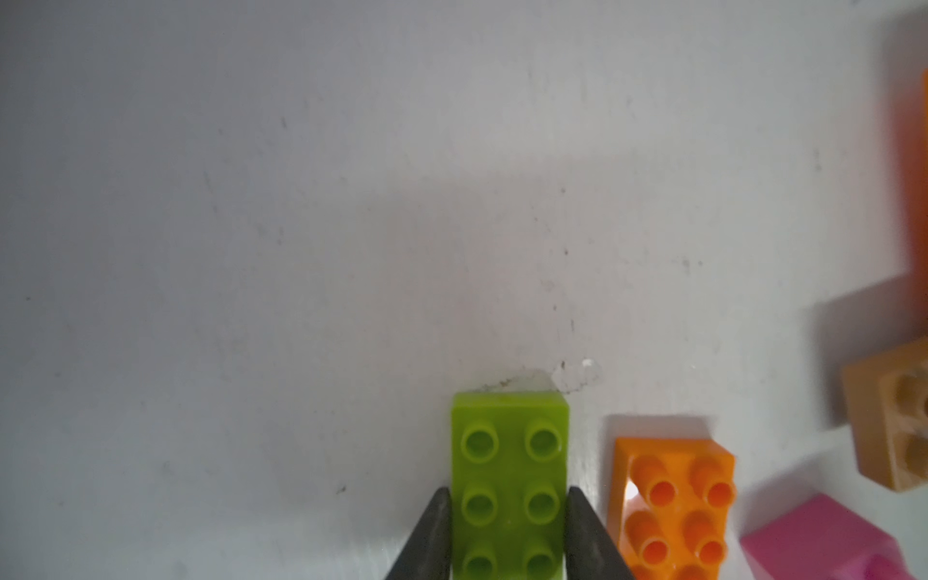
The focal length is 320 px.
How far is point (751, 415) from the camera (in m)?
0.10
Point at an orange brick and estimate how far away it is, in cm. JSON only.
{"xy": [672, 498], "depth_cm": 8.5}
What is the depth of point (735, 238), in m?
0.09
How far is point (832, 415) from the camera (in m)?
0.10
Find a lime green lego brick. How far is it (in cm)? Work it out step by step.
Position in the image: (507, 427)
Endpoints: (452, 485), (566, 486)
Span in the image = √((566 - 452)² + (486 - 485)²) = 114 px
Physical span ≈ 2.9 cm
Depth = focal length × physical span / span in the image = 320 × 2.9 / 114 = 8.1 cm
